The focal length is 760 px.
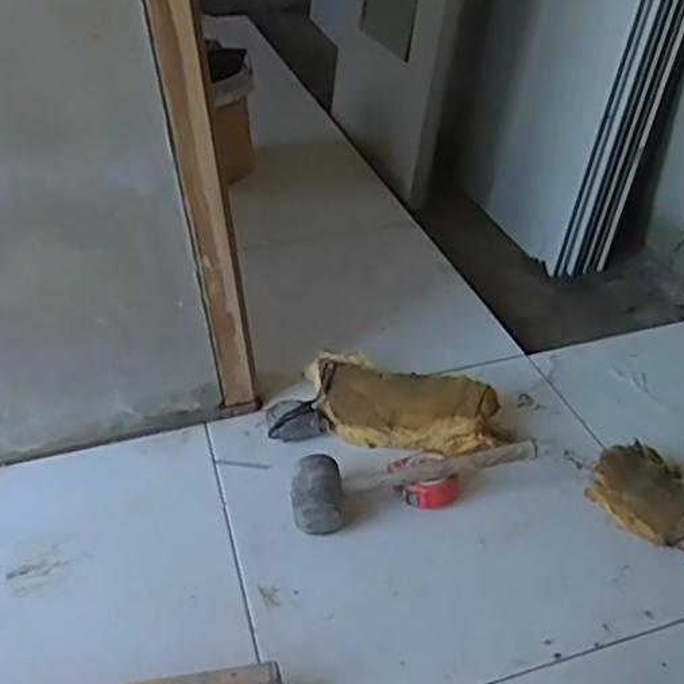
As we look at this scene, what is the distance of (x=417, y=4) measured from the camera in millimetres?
1668

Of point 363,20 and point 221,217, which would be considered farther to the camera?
point 363,20

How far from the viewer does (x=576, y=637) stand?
2.450ft

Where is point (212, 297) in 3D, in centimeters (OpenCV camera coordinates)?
(-16.2, -5.4, 98.7)

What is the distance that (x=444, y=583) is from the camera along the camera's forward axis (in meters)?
0.814

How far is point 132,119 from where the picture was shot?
842 millimetres

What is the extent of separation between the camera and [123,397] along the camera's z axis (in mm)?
1030

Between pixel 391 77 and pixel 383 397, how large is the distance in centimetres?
104.5

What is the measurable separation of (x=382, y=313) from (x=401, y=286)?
79mm

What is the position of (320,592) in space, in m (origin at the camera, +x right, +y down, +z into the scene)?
(-0.023, 0.277, 0.817)

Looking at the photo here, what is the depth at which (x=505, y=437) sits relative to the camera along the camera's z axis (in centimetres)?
101.7

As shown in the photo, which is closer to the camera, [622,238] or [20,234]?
[20,234]

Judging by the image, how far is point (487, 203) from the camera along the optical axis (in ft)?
5.645

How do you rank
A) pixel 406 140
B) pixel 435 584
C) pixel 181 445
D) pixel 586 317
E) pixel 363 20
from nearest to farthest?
pixel 435 584 < pixel 181 445 < pixel 586 317 < pixel 406 140 < pixel 363 20

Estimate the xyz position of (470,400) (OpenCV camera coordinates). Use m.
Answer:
(0.170, 0.078, 0.982)

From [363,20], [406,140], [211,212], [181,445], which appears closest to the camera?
[211,212]

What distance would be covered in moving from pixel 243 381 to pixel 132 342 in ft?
0.526

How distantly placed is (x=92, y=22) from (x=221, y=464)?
0.524 meters

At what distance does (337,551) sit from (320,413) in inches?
8.69

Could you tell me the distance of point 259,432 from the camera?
1.048 metres

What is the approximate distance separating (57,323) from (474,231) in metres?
0.954

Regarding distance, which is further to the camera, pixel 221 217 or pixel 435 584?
pixel 221 217

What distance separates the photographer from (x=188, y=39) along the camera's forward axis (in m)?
0.830
